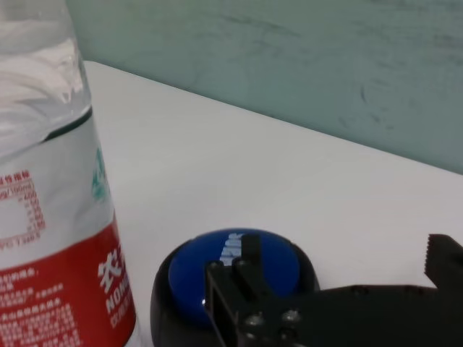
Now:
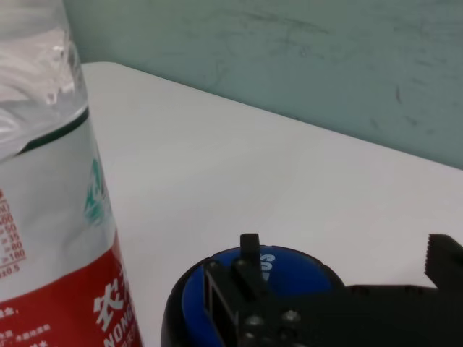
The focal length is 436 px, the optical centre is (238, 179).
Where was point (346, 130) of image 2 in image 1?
[317, 126]
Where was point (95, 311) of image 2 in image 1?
[99, 274]
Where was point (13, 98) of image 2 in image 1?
[37, 97]
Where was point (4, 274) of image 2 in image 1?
[28, 240]
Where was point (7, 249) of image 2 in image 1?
[31, 220]
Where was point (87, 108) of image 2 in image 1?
[91, 106]
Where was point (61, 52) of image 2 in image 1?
[73, 60]
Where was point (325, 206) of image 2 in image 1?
[297, 195]
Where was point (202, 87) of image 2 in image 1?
[181, 86]
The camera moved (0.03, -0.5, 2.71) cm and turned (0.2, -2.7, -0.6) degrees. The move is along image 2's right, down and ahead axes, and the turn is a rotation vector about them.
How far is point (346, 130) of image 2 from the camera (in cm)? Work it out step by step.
Match in image 1: (317, 126)
Lens distortion: small
Corrected for the turn = (317, 126) rotated by (-0.2, 2.7, 0.6) degrees = (339, 128)
Parallax in x = 339 - 346 = -7 px, too small to triangulate
Depth ~ 42.2 cm
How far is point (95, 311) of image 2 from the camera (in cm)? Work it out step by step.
Match in image 1: (99, 274)
Lens distortion: small
Corrected for the turn = (99, 274) rotated by (-0.2, 2.7, 0.6) degrees = (120, 273)
Parallax in y = 273 - 311 = -38 px
Pixels from centre = 273 - 179 = 94 px
Depth = (focal length * move down - pixels from centre * move ahead) / parallax = (436 * (-0.5) - 94 * 2.71) / (-38) = (-218 - 254.74) / (-38) = -472.74 / (-38) = 12.4 cm
